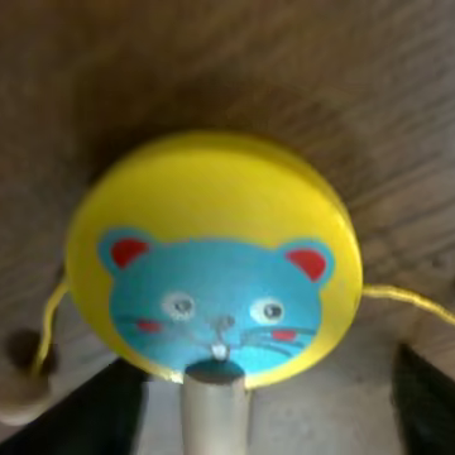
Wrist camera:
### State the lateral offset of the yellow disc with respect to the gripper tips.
0.8 cm left

